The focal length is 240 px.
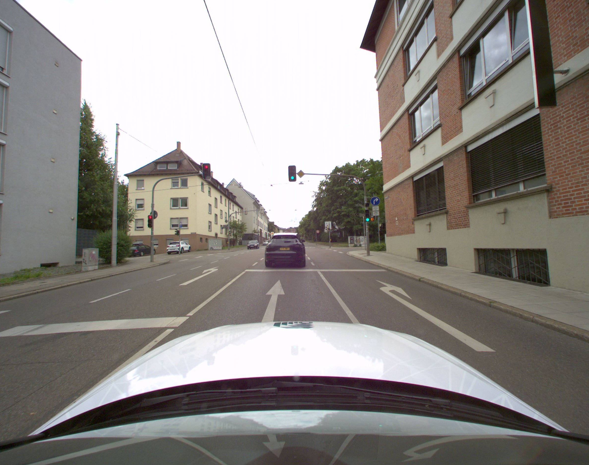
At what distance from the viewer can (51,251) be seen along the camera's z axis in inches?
499

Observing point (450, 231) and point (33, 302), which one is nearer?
point (33, 302)

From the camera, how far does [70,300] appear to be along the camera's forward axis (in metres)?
6.36

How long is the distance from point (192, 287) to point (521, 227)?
9584 mm

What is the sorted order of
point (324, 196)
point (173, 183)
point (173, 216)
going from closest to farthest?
point (173, 216) < point (173, 183) < point (324, 196)

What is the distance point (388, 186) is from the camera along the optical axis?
15848 millimetres

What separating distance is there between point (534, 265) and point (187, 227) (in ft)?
114

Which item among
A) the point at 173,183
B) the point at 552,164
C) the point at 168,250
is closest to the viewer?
the point at 552,164

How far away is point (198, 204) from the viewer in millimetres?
34570

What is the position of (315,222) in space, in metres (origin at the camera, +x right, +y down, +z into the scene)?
(4.45, -2.09, 52.04)

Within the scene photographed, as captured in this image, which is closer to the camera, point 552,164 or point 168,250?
point 552,164

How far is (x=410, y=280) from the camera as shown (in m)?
8.06

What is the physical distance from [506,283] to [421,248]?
5977mm

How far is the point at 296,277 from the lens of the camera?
860 cm

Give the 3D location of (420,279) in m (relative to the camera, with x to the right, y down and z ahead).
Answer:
(4.15, 1.54, 8.03)

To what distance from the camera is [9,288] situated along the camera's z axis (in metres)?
7.91

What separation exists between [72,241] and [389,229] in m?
19.5

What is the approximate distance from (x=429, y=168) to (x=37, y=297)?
50.5 ft

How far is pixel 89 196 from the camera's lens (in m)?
15.3

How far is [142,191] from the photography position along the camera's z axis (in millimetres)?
34062

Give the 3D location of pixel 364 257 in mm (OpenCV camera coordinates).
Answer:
(4312, 1511, 14854)

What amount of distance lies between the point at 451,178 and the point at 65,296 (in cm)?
1386

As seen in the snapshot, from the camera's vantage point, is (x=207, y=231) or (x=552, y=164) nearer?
(x=552, y=164)
